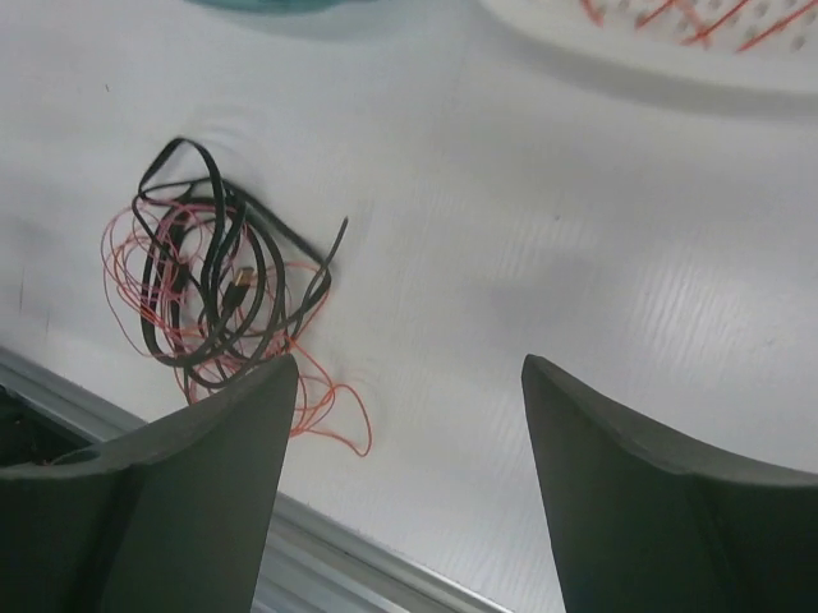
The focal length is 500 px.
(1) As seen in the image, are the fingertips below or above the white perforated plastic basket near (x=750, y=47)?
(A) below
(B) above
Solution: (A)
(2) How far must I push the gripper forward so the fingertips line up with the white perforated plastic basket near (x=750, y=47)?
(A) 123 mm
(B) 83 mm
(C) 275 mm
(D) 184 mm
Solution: (D)
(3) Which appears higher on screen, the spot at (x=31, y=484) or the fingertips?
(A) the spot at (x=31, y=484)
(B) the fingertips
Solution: (B)
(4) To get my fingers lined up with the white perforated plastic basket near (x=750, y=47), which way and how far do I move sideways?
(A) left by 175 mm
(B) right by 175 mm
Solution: (B)
